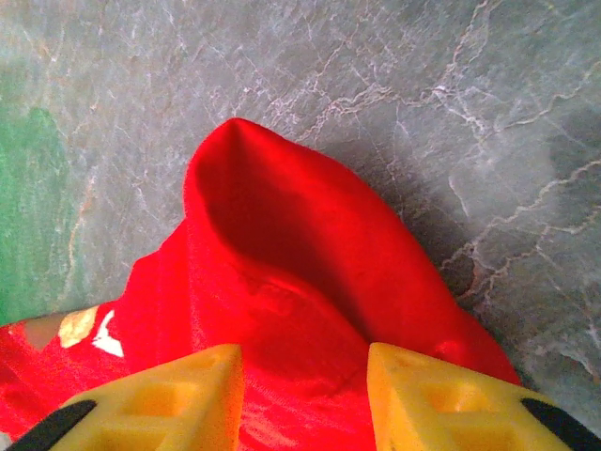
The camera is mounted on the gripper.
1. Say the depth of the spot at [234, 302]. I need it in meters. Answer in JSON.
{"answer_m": 0.101}
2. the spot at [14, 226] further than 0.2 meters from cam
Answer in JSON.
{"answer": true}
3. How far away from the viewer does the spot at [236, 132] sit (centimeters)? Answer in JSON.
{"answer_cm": 9.8}
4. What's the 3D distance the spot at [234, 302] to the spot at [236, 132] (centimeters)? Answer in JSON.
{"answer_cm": 4.6}
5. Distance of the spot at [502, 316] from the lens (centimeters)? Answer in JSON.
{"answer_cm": 9.8}
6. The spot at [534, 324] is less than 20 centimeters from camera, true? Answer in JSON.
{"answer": true}
